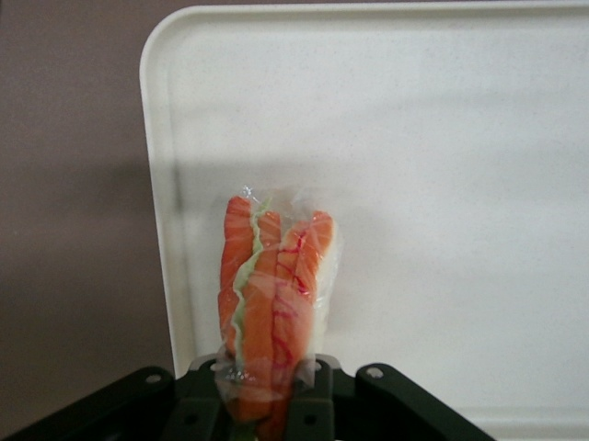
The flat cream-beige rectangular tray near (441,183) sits 20.6 cm from the camera.
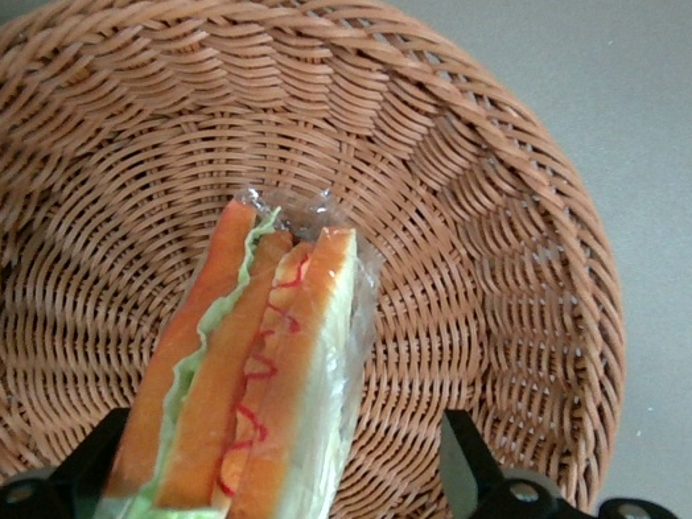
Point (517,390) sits 22.0 cm from the camera.
